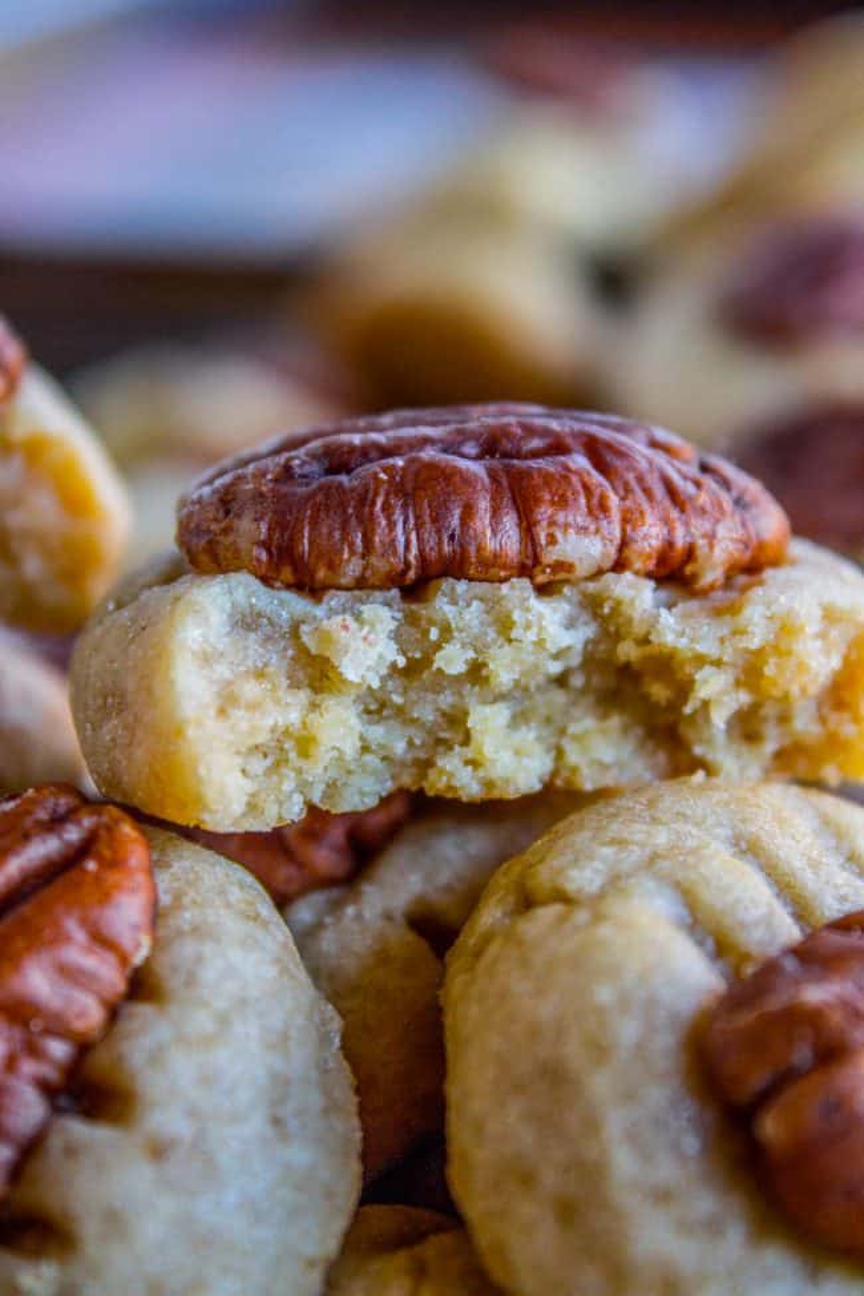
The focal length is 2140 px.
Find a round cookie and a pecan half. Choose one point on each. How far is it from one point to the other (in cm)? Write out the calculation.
Round cookie: pixel (407, 957), depth ≈ 11.0 cm
Pecan half: pixel (481, 501), depth ≈ 10.4 cm
Offset across the image ≈ 2.3 cm
Depth offset = 11.0 - 10.4 = 0.6 cm
Straight-line distance = √(offset across the image² + depth offset²) = √(2.3² + 0.6²) = 2.4 cm
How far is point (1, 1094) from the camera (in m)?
0.09
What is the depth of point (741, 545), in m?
0.11
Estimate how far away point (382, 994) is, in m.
0.11
